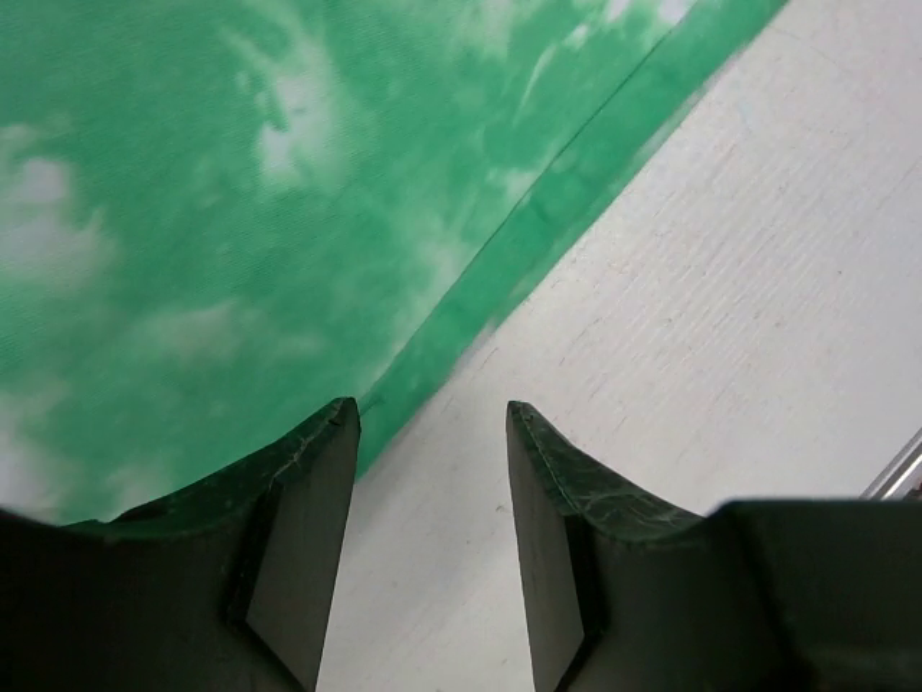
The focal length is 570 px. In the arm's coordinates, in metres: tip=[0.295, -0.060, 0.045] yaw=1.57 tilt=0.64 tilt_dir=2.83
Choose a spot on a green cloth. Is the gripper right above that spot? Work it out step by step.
Green cloth: at (274, 205)
Spot straight below the gripper: (414, 382)
Error right in the picture ≈ -0.036 m
Error up in the picture ≈ 0.054 m
Picture right, in the arm's axes = (cos(yaw), sin(yaw)) = (cos(1.57), sin(1.57)) = (0.001, 1.000)
Picture up, in the arm's axes = (-sin(yaw), cos(yaw)) = (-1.000, 0.001)
Move = error right * picture right + error up * picture up = -0.036 * (0.001, 1.000) + 0.054 * (-1.000, 0.001) = (-0.054, -0.036) m
Target = tip + move = (0.295, -0.060) + (-0.054, -0.036) = (0.241, -0.096) m
Length of the move = sqrt((-0.054)^2 + (-0.036)^2) = 0.065 m
Lined up (within 0.02 m)? 0.065 >= 0.02, so no
